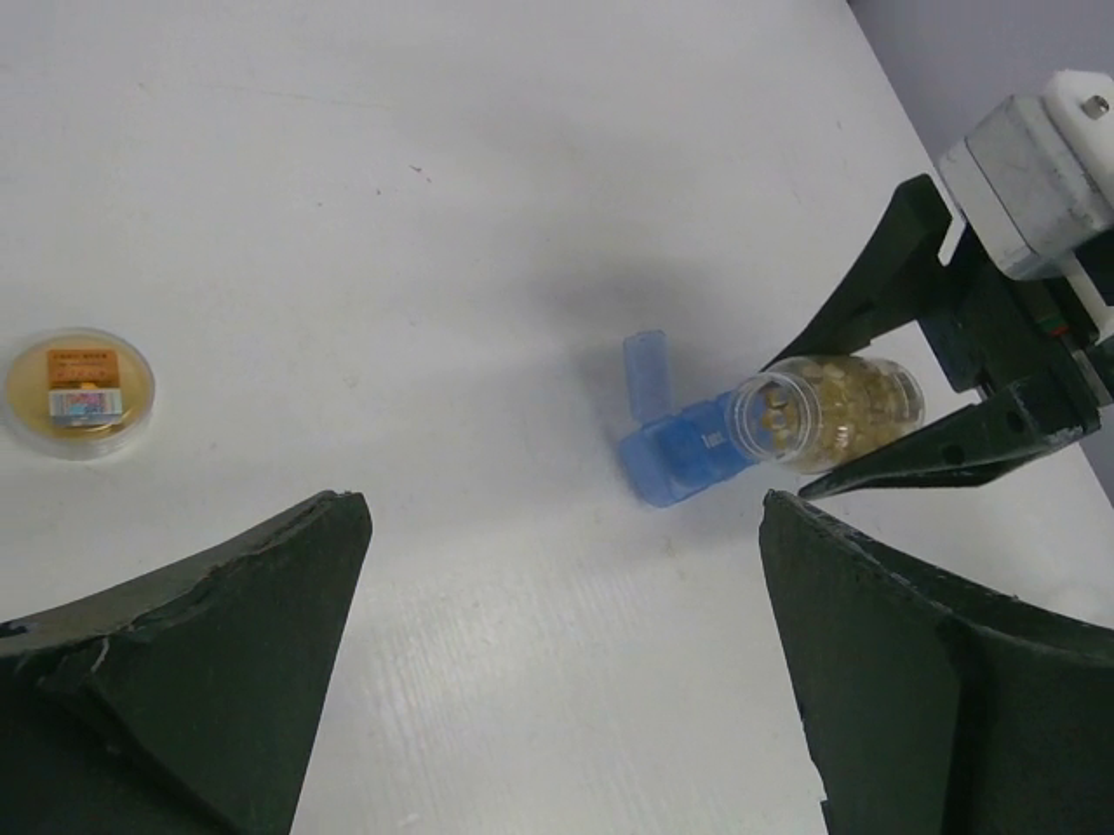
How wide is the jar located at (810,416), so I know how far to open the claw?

~47 millimeters

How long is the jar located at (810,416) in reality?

~88 millimeters

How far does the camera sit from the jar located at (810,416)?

~268 millimeters

